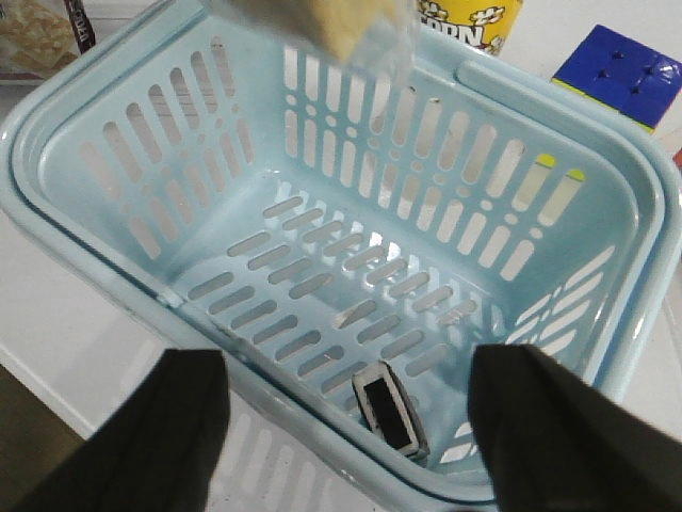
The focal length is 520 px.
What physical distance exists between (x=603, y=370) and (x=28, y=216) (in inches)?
10.40

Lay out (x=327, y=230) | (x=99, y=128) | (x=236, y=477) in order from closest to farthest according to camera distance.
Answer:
(x=99, y=128) < (x=236, y=477) < (x=327, y=230)

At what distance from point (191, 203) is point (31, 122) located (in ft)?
0.506

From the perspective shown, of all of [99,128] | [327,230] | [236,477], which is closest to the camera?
[99,128]

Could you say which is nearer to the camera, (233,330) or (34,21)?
(233,330)

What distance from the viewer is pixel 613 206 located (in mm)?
293

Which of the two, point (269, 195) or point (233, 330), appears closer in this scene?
point (233, 330)

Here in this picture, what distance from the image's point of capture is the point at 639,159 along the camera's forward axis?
0.275m

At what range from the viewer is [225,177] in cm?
43.8

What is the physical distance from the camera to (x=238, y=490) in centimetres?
36.3

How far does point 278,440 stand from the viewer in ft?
1.242

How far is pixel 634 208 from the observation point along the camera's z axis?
0.277 metres

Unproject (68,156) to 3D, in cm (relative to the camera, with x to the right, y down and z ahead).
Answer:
(-14.8, -4.8, 29.1)

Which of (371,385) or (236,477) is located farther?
(236,477)

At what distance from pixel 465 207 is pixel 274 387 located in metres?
0.222

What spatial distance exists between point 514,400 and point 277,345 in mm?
324

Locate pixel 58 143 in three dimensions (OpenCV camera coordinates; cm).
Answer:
(-14.9, -5.3, 28.3)

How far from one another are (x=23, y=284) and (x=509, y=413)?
444mm

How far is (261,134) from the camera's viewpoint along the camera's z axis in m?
0.441

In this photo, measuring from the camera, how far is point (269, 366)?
0.217 meters

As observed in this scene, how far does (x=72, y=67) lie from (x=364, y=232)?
25.3 cm

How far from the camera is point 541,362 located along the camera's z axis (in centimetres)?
10.2

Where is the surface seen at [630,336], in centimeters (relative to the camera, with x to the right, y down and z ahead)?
(12.5, 4.0, 22.6)
